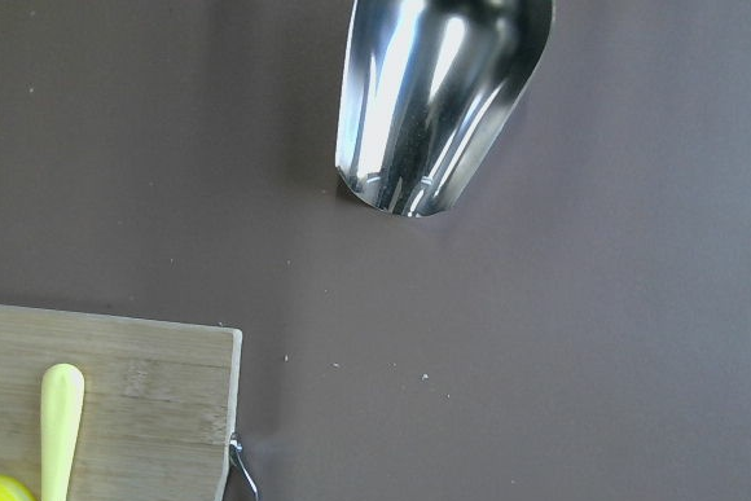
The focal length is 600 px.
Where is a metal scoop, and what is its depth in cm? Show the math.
Pixel: (438, 96)
Endpoints: (341, 96), (511, 111)
Size in pixels = sqrt((511 - 341)^2 + (111 - 96)^2) = 171 px
Actual size ≈ 8.8 cm
Distance from the camera = focal length * actual size / size in pixels = 600 * 8.8 / 171 = 30.9 cm
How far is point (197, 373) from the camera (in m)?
0.33
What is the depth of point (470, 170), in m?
0.32
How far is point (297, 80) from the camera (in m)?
0.34
